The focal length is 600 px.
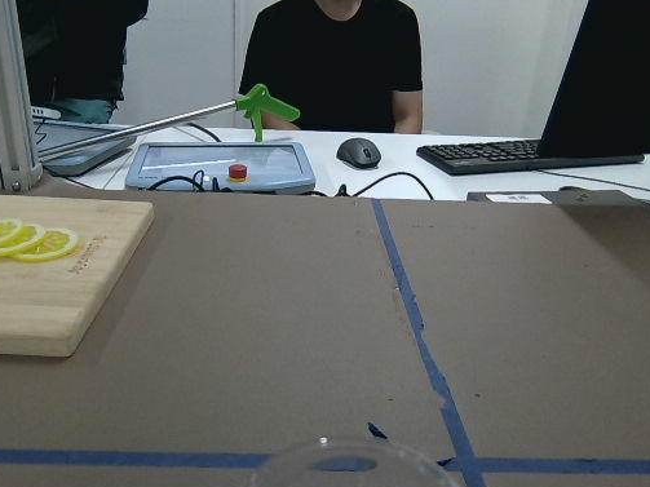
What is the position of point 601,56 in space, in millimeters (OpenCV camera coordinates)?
(310, -210, 692)

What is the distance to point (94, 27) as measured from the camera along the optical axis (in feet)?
5.081

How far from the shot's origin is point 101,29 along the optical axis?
5.133 feet

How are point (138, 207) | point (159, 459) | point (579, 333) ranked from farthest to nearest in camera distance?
point (138, 207), point (579, 333), point (159, 459)

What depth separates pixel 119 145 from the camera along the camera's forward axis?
1.085m

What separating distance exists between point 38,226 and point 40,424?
0.224m

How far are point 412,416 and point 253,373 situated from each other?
102 mm

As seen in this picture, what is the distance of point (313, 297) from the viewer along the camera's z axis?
47.4 cm

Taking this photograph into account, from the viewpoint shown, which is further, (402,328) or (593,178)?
(593,178)

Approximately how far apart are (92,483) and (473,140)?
1185 millimetres

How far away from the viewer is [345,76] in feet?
5.270

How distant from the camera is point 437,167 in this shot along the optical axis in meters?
1.148

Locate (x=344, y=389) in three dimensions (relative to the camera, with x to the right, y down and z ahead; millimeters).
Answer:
(12, 91, 373)

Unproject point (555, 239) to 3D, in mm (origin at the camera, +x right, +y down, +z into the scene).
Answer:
(229, -4, 610)

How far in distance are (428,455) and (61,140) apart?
96.2 cm

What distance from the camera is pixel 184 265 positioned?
1.661 feet

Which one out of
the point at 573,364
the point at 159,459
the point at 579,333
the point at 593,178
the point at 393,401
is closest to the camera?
the point at 159,459

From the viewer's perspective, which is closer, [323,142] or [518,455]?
[518,455]

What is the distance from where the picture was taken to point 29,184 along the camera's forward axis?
61.6 cm

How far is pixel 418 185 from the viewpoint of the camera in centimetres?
105.2

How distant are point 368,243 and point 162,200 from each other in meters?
0.231

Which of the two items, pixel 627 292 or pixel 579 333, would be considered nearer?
pixel 579 333

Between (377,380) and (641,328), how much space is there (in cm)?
22.3
